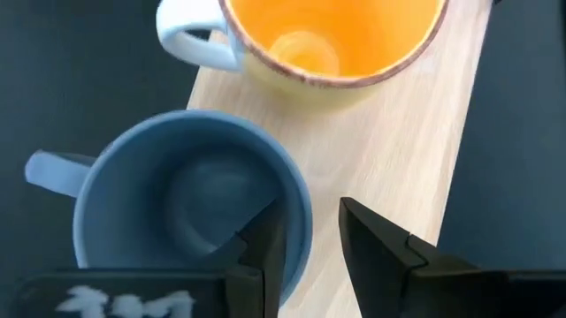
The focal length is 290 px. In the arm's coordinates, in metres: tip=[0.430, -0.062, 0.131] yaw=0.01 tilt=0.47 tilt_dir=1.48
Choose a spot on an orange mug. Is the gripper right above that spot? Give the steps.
Orange mug: pixel (319, 49)
Spot straight below the gripper: (290, 200)
Gap right in the picture: about 0.016 m
Gap up in the picture: about 0.102 m
Picture right, in the arm's axes = (cos(yaw), sin(yaw)) = (cos(0.01), sin(0.01)) = (1.000, 0.010)
Picture up, in the arm's axes = (-sin(yaw), cos(yaw)) = (-0.010, 1.000)
Move = gap right * picture right + gap up * picture up = 0.016 * (1.000, 0.010) + 0.102 * (-0.010, 1.000) = (0.015, 0.102) m
New position = tip + move = (0.430, -0.062) + (0.015, 0.102) = (0.445, 0.040) m
Length of the move = sqrt(0.015^2 + 0.102^2) = 0.103 m
Lined up (within 0.02 m)? 0.103 >= 0.02, so no
